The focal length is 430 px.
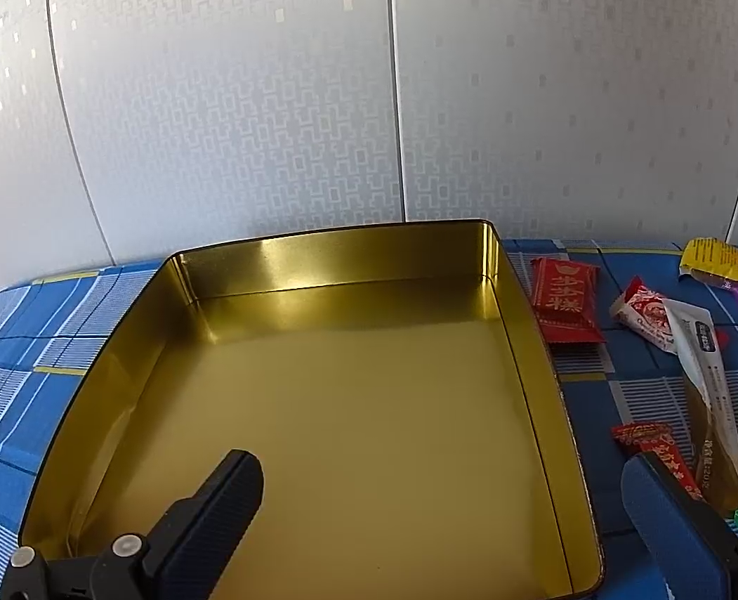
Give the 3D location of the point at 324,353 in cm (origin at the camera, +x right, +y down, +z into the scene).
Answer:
(-3.2, 3.8, 30.2)

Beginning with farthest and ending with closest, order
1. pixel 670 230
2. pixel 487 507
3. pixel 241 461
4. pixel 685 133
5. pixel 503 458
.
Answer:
pixel 670 230 → pixel 685 133 → pixel 503 458 → pixel 487 507 → pixel 241 461

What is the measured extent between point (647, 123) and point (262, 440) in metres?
0.437

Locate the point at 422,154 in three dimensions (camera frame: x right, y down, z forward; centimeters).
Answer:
(4.8, -14.1, 39.9)

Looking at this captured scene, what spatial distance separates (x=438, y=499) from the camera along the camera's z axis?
0.658 ft

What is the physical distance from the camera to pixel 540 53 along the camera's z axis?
32.2cm

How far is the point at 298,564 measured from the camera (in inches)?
7.13

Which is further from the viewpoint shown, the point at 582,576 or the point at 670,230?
the point at 670,230

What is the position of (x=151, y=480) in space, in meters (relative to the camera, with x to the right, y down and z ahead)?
(-0.142, 0.108, 0.229)

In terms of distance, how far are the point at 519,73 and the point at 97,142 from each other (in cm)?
46.6

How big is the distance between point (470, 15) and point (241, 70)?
218mm

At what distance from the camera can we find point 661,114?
0.327m

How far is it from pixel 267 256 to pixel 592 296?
10.40 inches

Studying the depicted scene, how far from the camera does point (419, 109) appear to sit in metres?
0.372

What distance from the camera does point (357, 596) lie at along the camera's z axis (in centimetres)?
16.4

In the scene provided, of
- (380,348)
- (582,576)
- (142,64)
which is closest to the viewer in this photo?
(582,576)

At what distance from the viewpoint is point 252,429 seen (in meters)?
0.254

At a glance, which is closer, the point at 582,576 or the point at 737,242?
the point at 582,576

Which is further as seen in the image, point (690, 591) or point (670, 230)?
point (670, 230)

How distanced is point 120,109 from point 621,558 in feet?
1.892

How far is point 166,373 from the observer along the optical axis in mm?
308

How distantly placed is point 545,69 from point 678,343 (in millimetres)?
267

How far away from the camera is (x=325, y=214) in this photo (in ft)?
1.471
